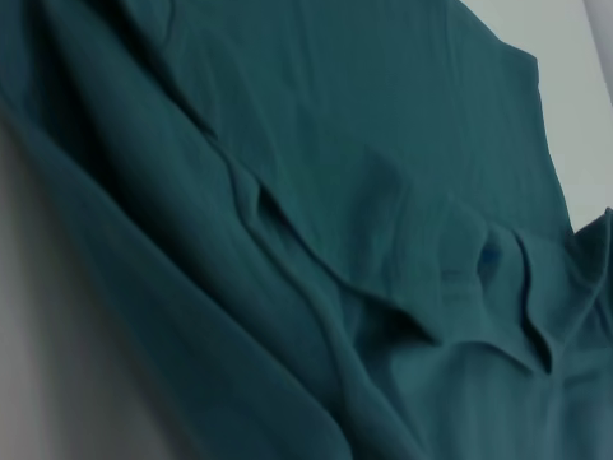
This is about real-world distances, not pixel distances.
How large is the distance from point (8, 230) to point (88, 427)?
2.14 inches

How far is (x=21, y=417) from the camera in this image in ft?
0.603

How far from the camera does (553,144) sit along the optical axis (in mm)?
675

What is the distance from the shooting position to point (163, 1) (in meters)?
0.269

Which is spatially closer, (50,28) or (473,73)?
(50,28)

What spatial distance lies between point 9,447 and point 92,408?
26mm

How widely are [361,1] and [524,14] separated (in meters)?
0.367

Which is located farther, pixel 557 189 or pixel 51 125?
pixel 557 189

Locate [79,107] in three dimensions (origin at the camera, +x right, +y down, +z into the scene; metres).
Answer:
(-0.067, -0.036, 0.227)

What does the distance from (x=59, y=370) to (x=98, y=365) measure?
12 millimetres

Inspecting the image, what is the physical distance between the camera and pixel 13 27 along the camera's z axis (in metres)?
0.214

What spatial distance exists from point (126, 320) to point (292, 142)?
0.423ft

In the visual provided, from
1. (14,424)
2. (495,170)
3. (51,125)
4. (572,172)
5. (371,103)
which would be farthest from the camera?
(572,172)

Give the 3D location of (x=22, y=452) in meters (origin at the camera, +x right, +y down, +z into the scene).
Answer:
(-0.066, 0.052, 0.182)

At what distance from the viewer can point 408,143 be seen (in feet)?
1.376

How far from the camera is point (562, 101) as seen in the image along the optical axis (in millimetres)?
758

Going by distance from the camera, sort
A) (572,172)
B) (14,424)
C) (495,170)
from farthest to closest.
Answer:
(572,172)
(495,170)
(14,424)

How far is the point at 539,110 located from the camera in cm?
63.6

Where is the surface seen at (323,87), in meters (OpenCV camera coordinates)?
(0.008, -0.067, 0.361)

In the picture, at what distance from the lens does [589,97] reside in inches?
34.10

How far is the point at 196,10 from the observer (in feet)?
0.950

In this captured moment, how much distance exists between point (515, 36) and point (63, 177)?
0.564 meters

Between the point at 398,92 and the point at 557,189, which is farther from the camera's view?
the point at 557,189
